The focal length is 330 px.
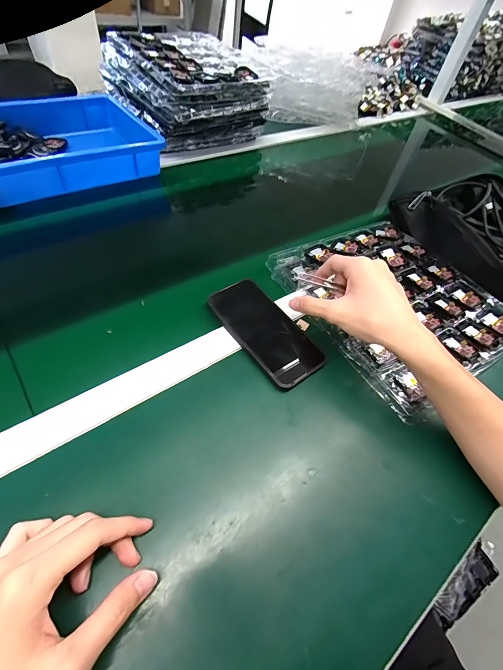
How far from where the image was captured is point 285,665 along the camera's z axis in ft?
0.784

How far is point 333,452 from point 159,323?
18.37 inches

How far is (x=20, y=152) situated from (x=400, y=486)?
0.774 metres

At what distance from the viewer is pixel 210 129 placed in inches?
27.33

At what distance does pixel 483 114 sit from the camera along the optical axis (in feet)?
4.834

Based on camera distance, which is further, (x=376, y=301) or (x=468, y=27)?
(x=468, y=27)

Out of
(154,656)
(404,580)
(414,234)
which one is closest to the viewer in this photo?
(154,656)

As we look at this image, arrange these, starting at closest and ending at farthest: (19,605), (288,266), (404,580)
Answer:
(19,605)
(404,580)
(288,266)

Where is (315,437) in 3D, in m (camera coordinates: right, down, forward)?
(0.070, 0.111, 0.349)

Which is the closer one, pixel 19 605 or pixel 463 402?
pixel 19 605

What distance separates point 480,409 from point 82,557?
0.359 meters

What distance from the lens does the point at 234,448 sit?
32.9 cm

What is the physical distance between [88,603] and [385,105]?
128.9 centimetres

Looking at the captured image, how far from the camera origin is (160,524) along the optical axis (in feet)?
0.922

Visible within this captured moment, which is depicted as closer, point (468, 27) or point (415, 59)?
point (468, 27)

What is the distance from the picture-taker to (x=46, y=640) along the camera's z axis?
197mm

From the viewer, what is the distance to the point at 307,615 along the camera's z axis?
0.255m

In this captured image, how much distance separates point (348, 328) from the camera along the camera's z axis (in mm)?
358

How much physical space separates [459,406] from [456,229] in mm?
313

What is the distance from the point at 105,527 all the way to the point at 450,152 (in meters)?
1.746

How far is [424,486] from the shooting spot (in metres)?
0.333

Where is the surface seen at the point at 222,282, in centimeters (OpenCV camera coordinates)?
(-7.0, -12.8, 80.1)

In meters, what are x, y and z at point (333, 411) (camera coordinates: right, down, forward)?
(0.095, 0.089, 0.371)
